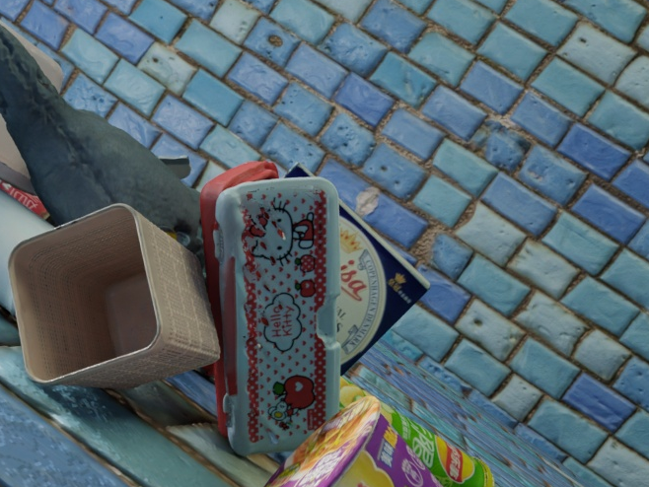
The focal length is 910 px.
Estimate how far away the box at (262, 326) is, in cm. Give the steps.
Opposite edges: (267, 162), (275, 453)
Actual size ≈ 19.9 cm
Size in pixels = √((275 - 267)² + (453 - 162)²) = 291 px
Distance = focal length × actual size / size in pixels = 910 × 19.9 / 291 = 62.2 cm
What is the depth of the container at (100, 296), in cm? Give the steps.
Opposite edges: (11, 296), (207, 296)
Actual size ≈ 12.2 cm
Size in pixels = 207 - 11 = 196 px
Distance = focal length × actual size / size in pixels = 910 × 12.2 / 196 = 56.6 cm
